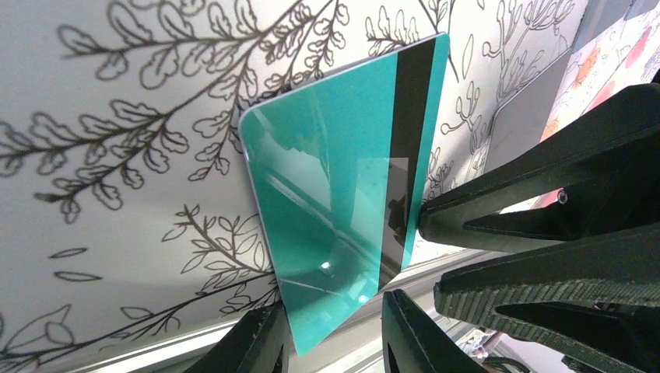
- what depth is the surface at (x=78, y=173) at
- Looks like 41 mm.
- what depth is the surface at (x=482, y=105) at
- Looks like 105 mm.
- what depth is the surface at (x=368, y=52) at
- Looks like 62 mm.
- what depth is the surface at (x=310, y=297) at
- Looks like 90 mm.
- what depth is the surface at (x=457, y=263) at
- Looks like 174 mm.
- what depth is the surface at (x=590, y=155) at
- Looks like 96 mm.
